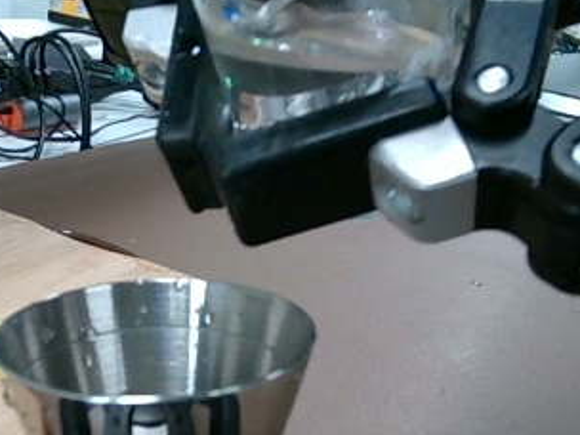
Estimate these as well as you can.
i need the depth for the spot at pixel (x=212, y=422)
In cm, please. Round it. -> 9
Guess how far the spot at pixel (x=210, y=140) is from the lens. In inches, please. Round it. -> 6
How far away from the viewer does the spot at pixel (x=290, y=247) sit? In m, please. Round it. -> 0.56
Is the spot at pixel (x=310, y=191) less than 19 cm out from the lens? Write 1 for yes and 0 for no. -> 1
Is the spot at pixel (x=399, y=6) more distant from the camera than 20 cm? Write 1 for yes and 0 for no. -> 0
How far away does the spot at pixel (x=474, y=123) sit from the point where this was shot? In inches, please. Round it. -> 5
